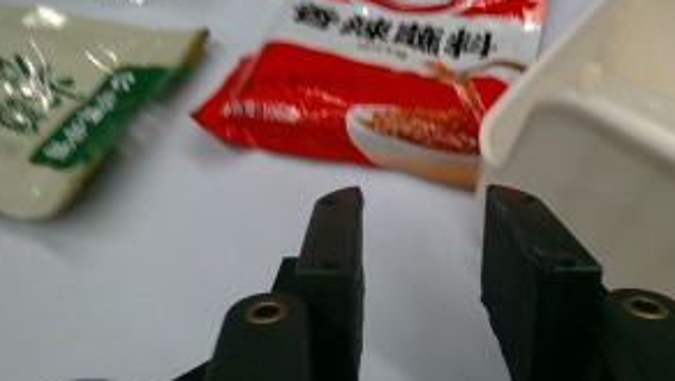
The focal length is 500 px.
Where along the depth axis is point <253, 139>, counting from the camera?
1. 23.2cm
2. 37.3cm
1. 23.2cm
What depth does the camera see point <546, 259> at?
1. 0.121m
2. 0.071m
2. 0.071m
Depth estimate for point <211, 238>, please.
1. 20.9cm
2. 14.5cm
1. 20.9cm
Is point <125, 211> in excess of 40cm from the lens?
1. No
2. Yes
1. No
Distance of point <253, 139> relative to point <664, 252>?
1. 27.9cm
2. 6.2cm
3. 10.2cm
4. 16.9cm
4. 16.9cm
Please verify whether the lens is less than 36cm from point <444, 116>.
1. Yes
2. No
1. Yes
